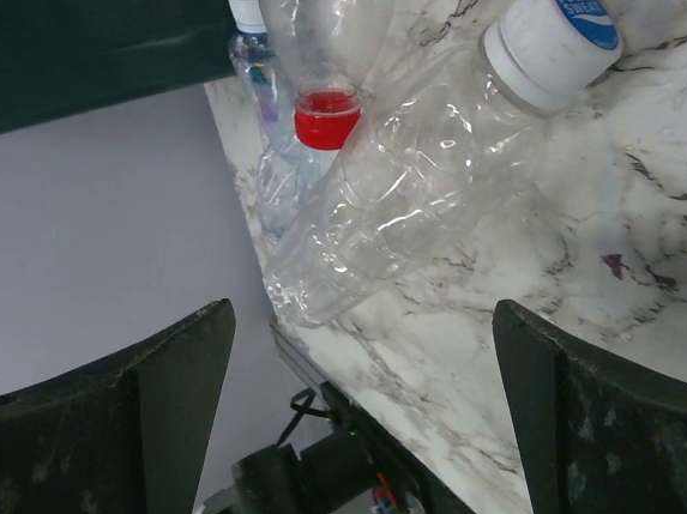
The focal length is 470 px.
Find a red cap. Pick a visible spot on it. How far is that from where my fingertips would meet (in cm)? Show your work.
Where the fingertips would meet: pixel (361, 313), depth ≈ 14.9 cm
Red cap: pixel (326, 115), depth ≈ 21.4 cm
Ahead = object depth - fingertip depth = 21.4 - 14.9 = 6.5 cm
Right of the fingertips ≈ -1.9 cm
Down from the fingertips ≈ -8.1 cm
Distance = √(ahead² + right² + down²) = √(6.5² + (-1.9)² + (-8.1)²) = 10.6 cm
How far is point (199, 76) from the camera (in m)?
0.322
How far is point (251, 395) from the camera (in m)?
0.704
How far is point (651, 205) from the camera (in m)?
0.137
